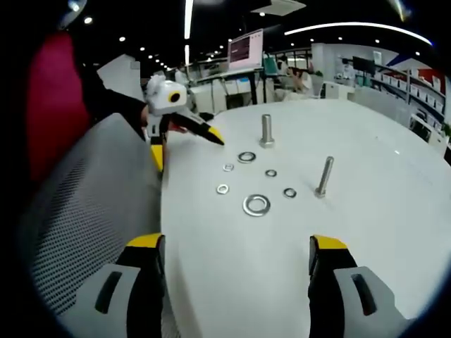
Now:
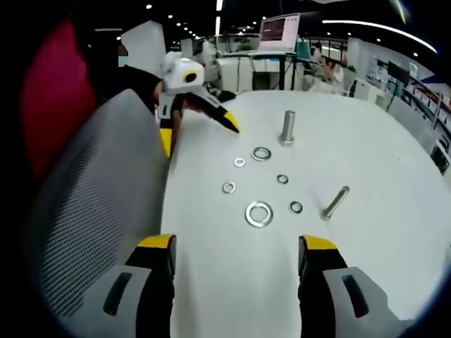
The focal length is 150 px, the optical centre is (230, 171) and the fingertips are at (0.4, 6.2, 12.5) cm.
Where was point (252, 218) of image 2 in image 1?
[250, 209]
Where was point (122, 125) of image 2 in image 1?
[114, 144]
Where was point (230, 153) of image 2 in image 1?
[217, 161]
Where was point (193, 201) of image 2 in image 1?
[190, 206]
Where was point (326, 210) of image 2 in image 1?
[319, 188]
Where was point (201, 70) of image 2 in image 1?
[184, 90]
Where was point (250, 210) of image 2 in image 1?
[247, 203]
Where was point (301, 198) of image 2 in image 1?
[292, 185]
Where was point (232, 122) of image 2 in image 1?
[216, 135]
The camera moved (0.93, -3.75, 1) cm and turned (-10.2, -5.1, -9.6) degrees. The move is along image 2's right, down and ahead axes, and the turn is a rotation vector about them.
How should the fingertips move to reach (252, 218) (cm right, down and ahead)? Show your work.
Match in image 1: (250, 209)
Lens distortion: small
With the camera's turn undone = (250, 209) rotated by (10.2, 5.1, 9.6) degrees = (259, 186)
Disparity in y = 186 − 218 = -32 px
Pixels from centre = 186 − 171 = 15 px
Depth = (focal length × move down − pixels from centre × move ahead) / disparity = (150 × (-3.75) − 15 × 1) / (-32) = (-562.5 − 15) / (-32) = -577.5 / (-32) = 18.0 cm
Right of the camera ≈ 2.8 cm
Down from the camera ≈ 5.8 cm
Offset = (right, down, depth) − fingertips = (2.8, 5.8, 18.0) − (0.4, 6.2, 12.5) = (2.4, -0.4, 5.5) cm
Between the fingers? no
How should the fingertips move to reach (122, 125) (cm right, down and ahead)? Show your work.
Match in image 1: (114, 144)
Lens distortion: large, but it mostly cancels out here
With the camera's turn undone = (114, 144) rotated by (10.2, 5.1, 9.6) degrees = (136, 100)
Disparity in y = 100 − 125 = -25 px
Pixels from centre = 100 − 171 = -71 px
Depth = (focal length × move down − pixels from centre × move ahead) / disparity = (150 × (-3.75) − (-71) × 1) / (-25) = (-562.5 − (-71)) / (-25) = -491.5 / (-25) = 19.7 cm
Right of the camera ≈ -18.2 cm
Down from the camera ≈ -7.8 cm
Offset = (right, down, depth) − fingertips = (-18.2, -7.8, 19.7) − (0.4, 6.2, 12.5) = (-18.6, -14.0, 7.2) cm
Between the fingers? no
